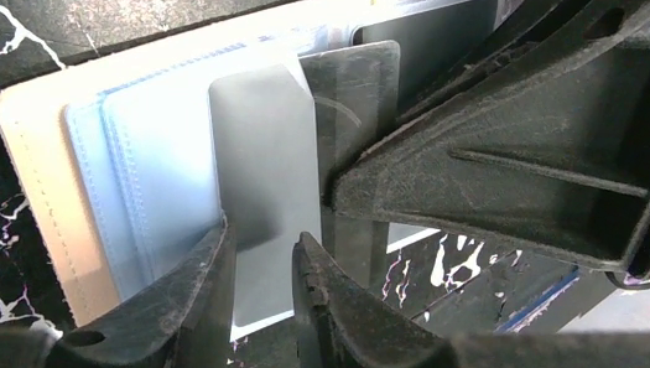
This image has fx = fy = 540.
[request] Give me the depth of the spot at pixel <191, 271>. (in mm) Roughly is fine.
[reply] 105 mm
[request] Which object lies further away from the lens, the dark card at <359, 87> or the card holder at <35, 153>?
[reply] The dark card
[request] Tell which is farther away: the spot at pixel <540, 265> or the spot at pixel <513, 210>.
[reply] The spot at pixel <540, 265>
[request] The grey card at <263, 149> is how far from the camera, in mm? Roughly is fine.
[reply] 141 mm
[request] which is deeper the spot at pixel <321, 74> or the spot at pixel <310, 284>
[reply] The spot at pixel <321, 74>
